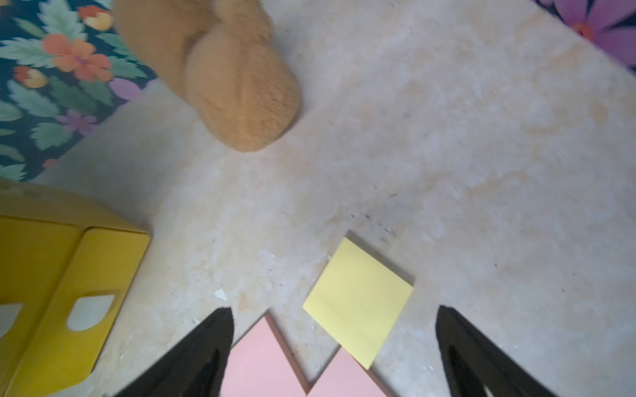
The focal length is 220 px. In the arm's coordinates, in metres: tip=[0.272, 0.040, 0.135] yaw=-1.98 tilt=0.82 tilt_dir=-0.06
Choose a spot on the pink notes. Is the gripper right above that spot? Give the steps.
Pink notes: at (262, 361)
Spot straight below the gripper: (373, 291)
Gap right in the picture ≈ -0.118 m
Gap up in the picture ≈ -0.067 m
Picture right, in the arm's axes = (cos(yaw), sin(yaw)) = (cos(-1.98), sin(-1.98)) = (-0.398, -0.917)
Picture up, in the arm's axes = (-sin(yaw), cos(yaw)) = (0.917, -0.398)
Move = gap right × picture right + gap up × picture up = -0.118 × (-0.398, -0.917) + (-0.067) × (0.917, -0.398) = (-0.014, 0.135) m
Target = tip + move = (0.272, 0.040) + (-0.014, 0.135) = (0.258, 0.175) m
Distance to move = √((-0.014)² + 0.135²) = 0.136 m
Lined up (within 0.02 m)? 0.136 ≥ 0.02, so no
